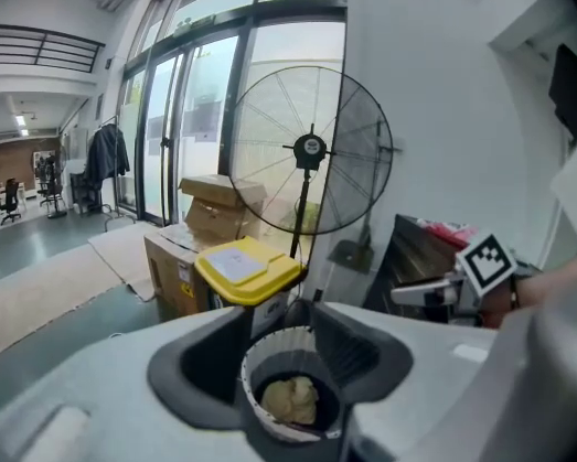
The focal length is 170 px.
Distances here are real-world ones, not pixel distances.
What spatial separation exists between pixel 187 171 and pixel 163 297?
4.500ft

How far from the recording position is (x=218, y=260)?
0.644m

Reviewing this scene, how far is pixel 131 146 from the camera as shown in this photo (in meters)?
1.696

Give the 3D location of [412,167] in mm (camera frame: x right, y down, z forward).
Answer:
(753, -377, 855)

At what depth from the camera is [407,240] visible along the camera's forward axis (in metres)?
0.592

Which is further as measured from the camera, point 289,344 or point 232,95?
point 232,95

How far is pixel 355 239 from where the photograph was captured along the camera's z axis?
1052 millimetres

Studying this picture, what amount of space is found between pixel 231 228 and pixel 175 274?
0.436 m

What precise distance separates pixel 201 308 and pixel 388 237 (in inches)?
47.61

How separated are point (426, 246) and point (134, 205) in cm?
344.8

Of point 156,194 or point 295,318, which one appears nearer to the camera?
point 295,318

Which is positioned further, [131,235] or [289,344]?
[131,235]

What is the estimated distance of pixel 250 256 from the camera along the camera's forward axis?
0.722 meters

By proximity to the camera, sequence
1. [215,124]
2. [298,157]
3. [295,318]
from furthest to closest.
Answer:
[215,124]
[295,318]
[298,157]

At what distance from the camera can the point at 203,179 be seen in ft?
3.466

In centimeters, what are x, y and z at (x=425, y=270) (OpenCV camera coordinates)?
(42.3, 12.4, 43.6)

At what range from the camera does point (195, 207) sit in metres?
1.109

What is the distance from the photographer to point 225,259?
662 millimetres

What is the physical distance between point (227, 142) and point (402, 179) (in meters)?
1.418

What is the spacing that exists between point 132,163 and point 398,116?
3.198 m

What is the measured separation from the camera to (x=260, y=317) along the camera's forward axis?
2.030 feet

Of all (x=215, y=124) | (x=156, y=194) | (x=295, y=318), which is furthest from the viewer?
(x=156, y=194)

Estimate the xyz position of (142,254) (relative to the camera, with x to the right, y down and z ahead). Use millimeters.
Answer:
(-1439, 246, 1303)
